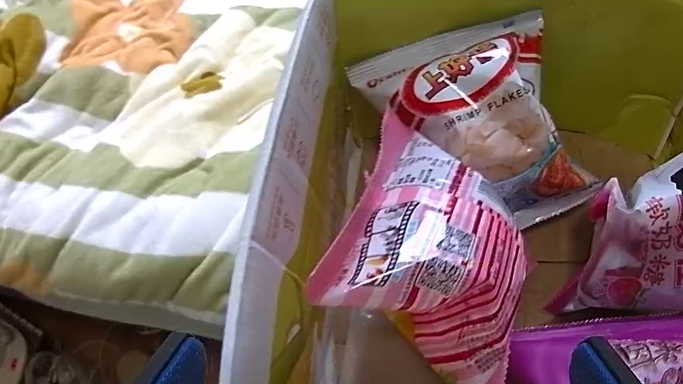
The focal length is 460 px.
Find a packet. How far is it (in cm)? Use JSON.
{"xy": [428, 248], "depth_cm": 17.2}
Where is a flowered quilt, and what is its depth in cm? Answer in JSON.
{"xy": [65, 134], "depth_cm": 50.7}
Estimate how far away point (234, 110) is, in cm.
53.7
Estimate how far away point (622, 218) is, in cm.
22.6
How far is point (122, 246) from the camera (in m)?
0.445
